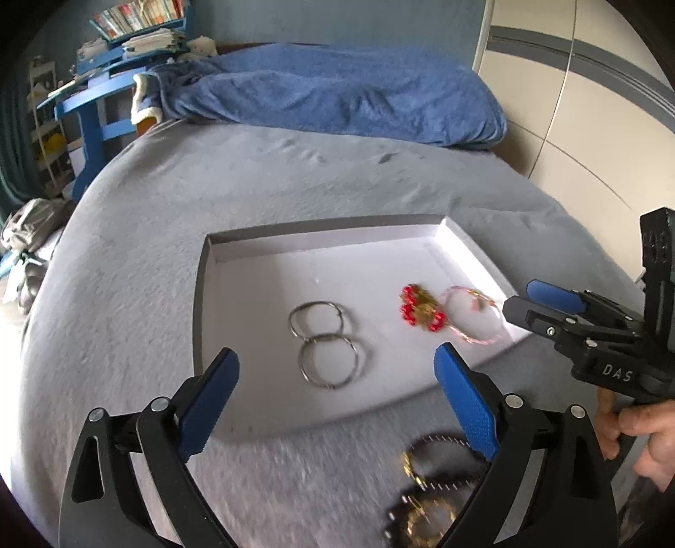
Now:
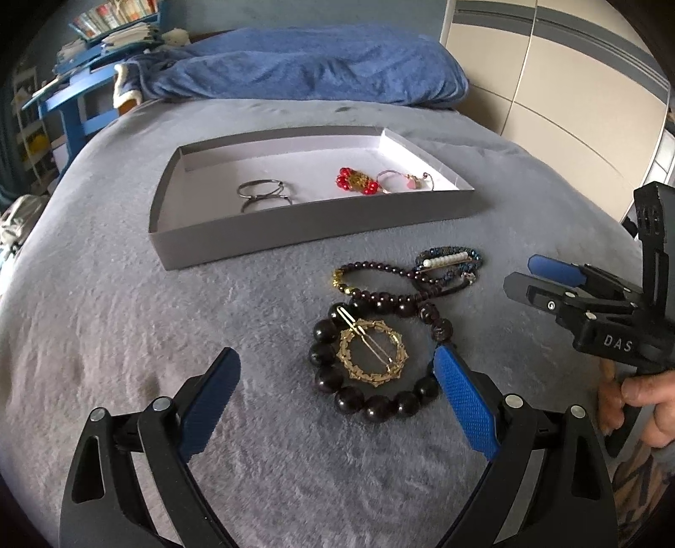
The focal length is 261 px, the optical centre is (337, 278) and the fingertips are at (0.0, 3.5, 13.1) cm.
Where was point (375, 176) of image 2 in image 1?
[439, 296]
